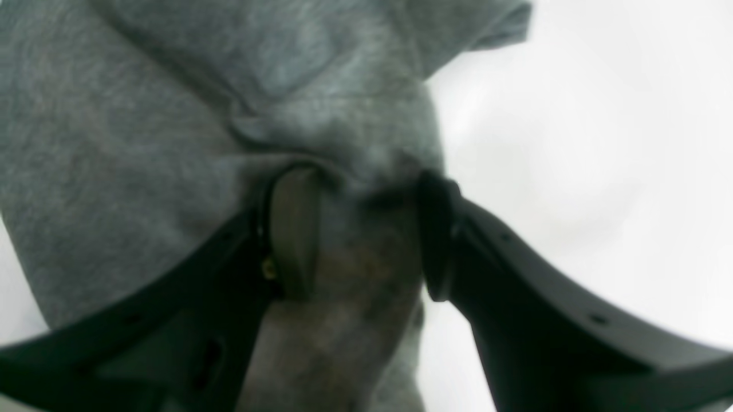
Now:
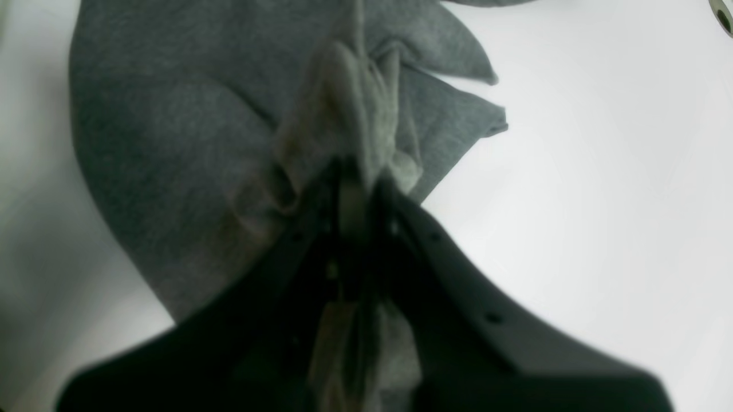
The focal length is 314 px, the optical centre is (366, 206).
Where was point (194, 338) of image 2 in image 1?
on the gripper
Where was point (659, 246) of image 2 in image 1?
out of view
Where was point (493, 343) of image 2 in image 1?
on the gripper
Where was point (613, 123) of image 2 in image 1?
out of view
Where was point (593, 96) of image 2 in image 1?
out of view
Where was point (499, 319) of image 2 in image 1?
on the gripper
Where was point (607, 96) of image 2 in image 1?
out of view
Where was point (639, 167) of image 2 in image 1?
out of view
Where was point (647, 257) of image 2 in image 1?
out of view
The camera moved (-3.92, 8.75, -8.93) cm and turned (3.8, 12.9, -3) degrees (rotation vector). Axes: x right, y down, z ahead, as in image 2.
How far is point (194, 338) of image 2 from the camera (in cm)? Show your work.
In image 1: it moves with the camera, so can't triangulate
Depth ≈ 5.4 cm
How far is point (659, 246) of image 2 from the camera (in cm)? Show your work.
In image 1: out of view, so can't triangulate
Depth ≈ 28.0 cm
